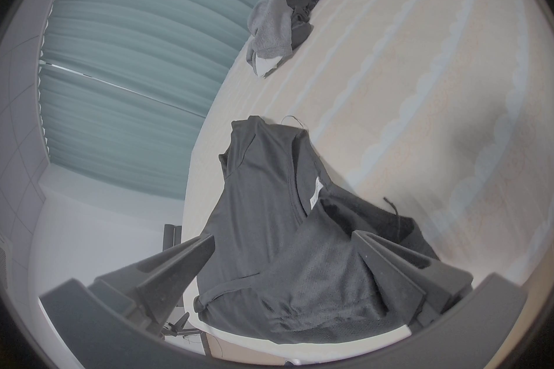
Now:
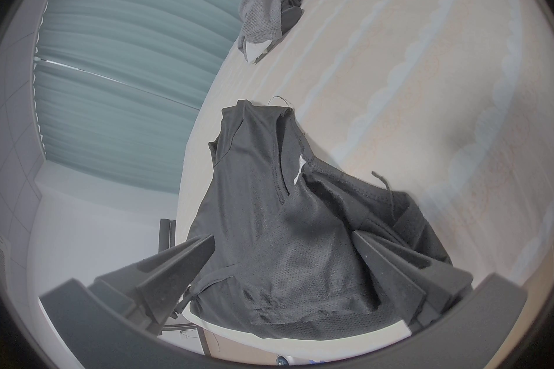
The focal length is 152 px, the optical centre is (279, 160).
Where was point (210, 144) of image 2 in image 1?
[220, 156]
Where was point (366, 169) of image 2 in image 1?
[378, 195]
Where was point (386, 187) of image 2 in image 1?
[395, 212]
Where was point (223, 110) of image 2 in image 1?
[233, 123]
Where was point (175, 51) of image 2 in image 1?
[181, 59]
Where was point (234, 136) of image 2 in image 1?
[246, 151]
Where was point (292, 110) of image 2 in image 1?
[306, 132]
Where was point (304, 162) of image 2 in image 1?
[321, 186]
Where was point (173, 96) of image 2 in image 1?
[178, 104]
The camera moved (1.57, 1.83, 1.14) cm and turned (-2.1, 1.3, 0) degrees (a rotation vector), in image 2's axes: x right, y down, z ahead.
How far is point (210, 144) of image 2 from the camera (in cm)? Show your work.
Same point in image 1: (220, 156)
Lens distortion: small
Corrected for the turn = (220, 156) rotated by (2.1, -1.3, 0) degrees = (216, 150)
Parallax in x = 216 - 210 = 6 px, too small to triangulate
Depth ≈ 39.2 cm
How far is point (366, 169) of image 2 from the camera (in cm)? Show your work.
Same point in image 1: (378, 195)
Lens distortion: too large to triangulate
Depth ≈ 10.3 cm
